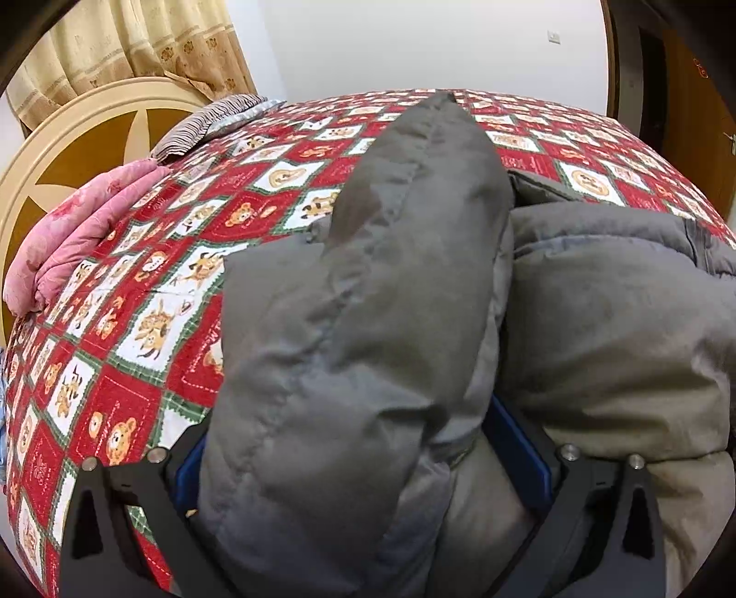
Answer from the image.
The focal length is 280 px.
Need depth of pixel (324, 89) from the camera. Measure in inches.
Its depth is about 62.4 inches.

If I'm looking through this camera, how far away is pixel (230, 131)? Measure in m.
0.828 metres.

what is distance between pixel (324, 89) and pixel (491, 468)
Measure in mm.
~2296 millimetres

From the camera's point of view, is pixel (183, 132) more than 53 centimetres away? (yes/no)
yes

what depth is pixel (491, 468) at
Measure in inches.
It's about 2.9 inches away.

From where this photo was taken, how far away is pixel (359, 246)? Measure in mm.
Looks like 60 millimetres.

